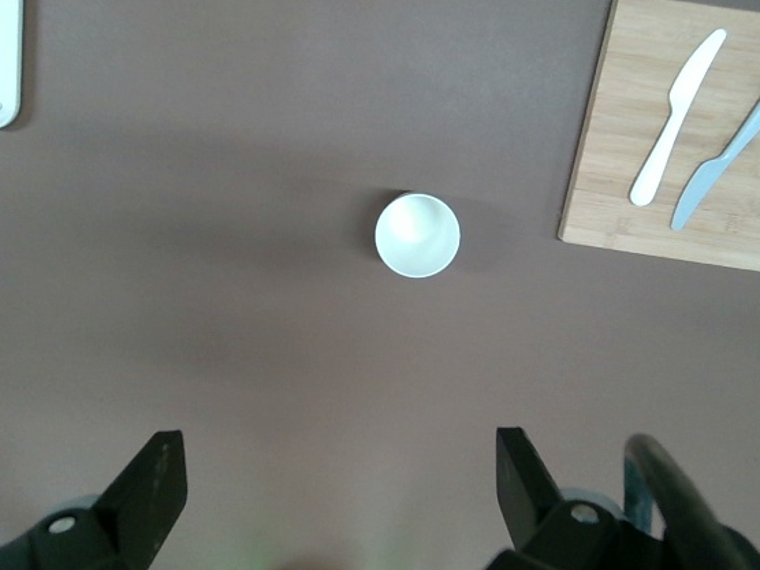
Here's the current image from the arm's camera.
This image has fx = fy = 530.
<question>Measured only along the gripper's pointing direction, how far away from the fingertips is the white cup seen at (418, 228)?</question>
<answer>Around 0.383 m to go.</answer>
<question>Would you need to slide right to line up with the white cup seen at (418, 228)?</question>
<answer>Yes</answer>
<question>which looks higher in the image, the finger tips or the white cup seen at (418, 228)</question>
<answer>In the image, the white cup seen at (418, 228) appears higher than the finger tips.</answer>
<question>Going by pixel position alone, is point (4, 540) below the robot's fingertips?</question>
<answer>Yes.</answer>
